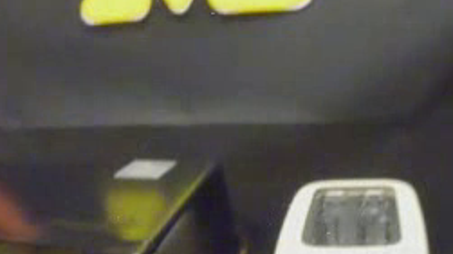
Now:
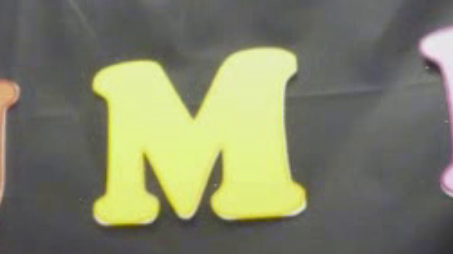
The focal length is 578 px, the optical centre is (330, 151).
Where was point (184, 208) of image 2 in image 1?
[178, 1]
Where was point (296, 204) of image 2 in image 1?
out of view
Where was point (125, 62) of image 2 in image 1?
out of view
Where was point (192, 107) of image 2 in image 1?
out of view
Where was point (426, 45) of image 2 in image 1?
out of view
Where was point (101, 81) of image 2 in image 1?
out of view
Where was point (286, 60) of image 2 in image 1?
out of view
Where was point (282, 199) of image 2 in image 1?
out of view
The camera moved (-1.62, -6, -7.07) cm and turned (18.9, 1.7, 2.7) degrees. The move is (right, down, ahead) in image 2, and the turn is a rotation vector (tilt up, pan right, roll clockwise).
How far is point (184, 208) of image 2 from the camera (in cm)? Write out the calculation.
Match in image 1: (178, 1)
Lens distortion: too large to triangulate
Depth by eye: about 89.0 cm
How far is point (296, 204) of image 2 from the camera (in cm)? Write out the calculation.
Match in image 1: out of view, so can't triangulate
Depth by eye: about 87.8 cm
